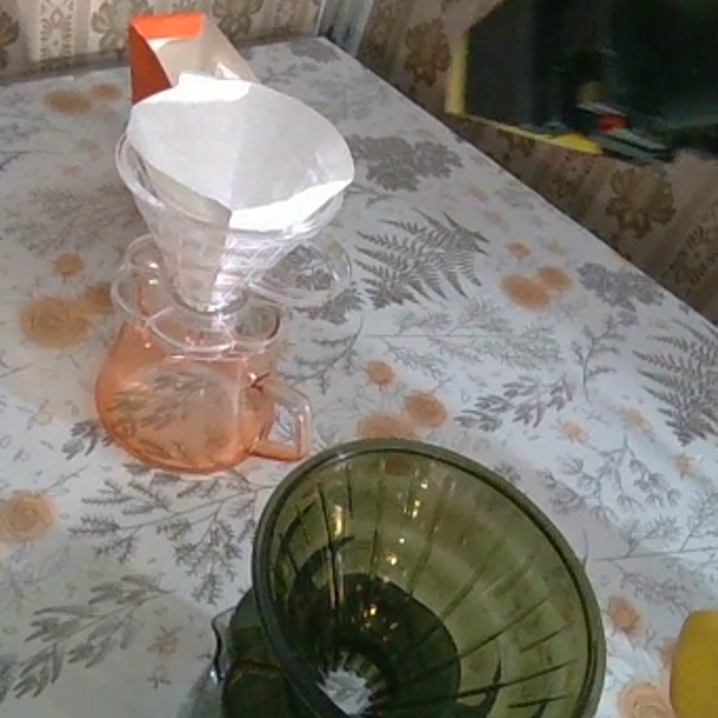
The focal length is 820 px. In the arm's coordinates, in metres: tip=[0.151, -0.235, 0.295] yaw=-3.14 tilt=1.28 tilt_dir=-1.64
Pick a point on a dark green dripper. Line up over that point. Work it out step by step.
Dark green dripper: pixel (432, 609)
Where the gripper would land: below the picture
Gap right in the picture ≈ 0.099 m
Gap up in the picture ≈ 0.104 m
Picture right, in the arm's axes = (cos(yaw), sin(yaw)) = (cos(-3.14), sin(-3.14)) = (-1.000, -0.002)
Picture up, in the arm's axes = (-sin(yaw), cos(yaw)) = (0.002, -1.000)
Move = gap right × picture right + gap up × picture up = 0.099 × (-1.000, -0.002) + 0.104 × (0.002, -1.000) = (-0.099, -0.104) m
Target = tip + move = (0.151, -0.235) + (-0.099, -0.104) = (0.052, -0.339) m
Distance to move = √((-0.099)² + (-0.104)²) = 0.144 m
Lined up to begin with (within 0.02 m)? 0.144 ≥ 0.02, so no
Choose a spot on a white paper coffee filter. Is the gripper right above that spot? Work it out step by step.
White paper coffee filter: pixel (238, 154)
Where the gripper would land: below the picture
Gap right in the picture ≈ 0.017 m
Gap up in the picture ≈ 0.298 m
Picture right, in the arm's axes = (cos(yaw), sin(yaw)) = (cos(-3.14), sin(-3.14)) = (-1.000, -0.002)
Picture up, in the arm's axes = (-sin(yaw), cos(yaw)) = (0.002, -1.000)
Move = gap right × picture right + gap up × picture up = 0.017 × (-1.000, -0.002) + 0.298 × (0.002, -1.000) = (-0.016, -0.298) m
Target = tip + move = (0.151, -0.235) + (-0.016, -0.298) = (0.135, -0.533) m
Distance to move = √((-0.016)² + (-0.298)²) = 0.298 m
Lined up (within 0.02 m)? 0.298 ≥ 0.02, so no
